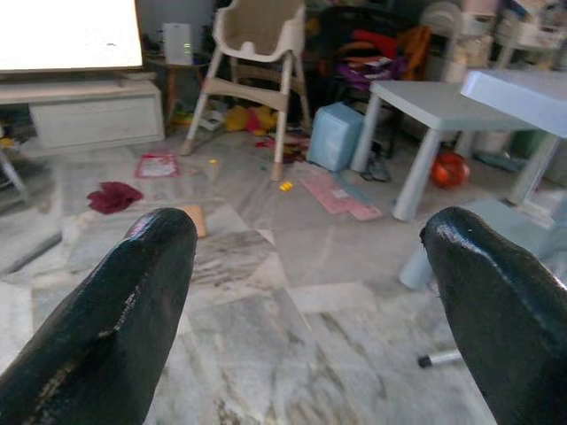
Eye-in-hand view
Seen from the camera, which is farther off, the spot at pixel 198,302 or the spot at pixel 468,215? the spot at pixel 198,302
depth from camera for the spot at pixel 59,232 approx. 128.6 cm
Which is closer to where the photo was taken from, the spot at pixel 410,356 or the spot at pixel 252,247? the spot at pixel 410,356
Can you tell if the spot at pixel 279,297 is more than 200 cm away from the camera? no
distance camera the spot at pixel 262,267 approx. 123.6 cm
